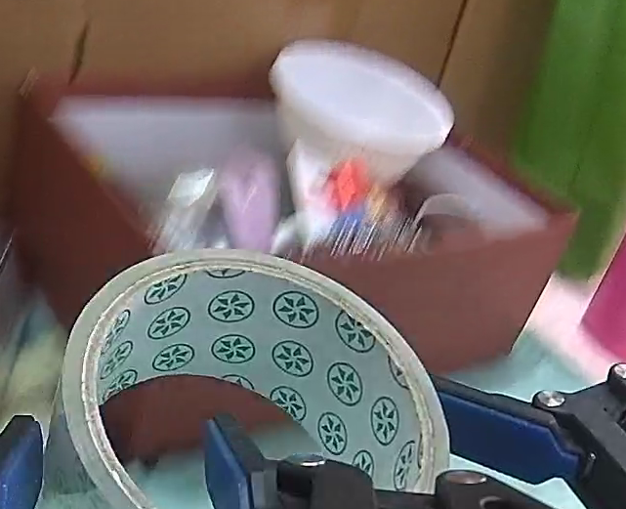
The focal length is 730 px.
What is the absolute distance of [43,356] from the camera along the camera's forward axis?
31.4 centimetres

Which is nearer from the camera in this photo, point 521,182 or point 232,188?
point 232,188

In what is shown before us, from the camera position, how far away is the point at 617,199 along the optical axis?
0.56m

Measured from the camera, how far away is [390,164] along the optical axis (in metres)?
0.43

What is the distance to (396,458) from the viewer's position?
161 mm

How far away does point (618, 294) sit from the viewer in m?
0.52

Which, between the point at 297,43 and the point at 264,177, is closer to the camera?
the point at 264,177

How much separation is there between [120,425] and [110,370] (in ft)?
0.49

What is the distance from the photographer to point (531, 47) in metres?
0.66

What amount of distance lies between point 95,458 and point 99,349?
2.8 cm

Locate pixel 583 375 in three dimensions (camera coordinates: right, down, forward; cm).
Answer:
(19.6, 8.3, 48.8)

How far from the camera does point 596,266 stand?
0.59 m

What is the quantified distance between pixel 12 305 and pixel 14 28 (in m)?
0.15

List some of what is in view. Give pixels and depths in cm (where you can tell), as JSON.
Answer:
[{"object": "red-brown box", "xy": [479, 297], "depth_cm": 40.3}, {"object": "white cup", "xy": [362, 111]}]

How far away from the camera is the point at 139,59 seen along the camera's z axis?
1.334ft

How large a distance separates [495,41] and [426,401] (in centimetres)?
53.9

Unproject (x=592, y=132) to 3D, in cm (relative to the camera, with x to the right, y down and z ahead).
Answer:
(23.9, -9.9, 57.4)

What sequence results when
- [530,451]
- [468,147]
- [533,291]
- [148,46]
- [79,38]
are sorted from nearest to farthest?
[530,451] → [79,38] → [148,46] → [533,291] → [468,147]
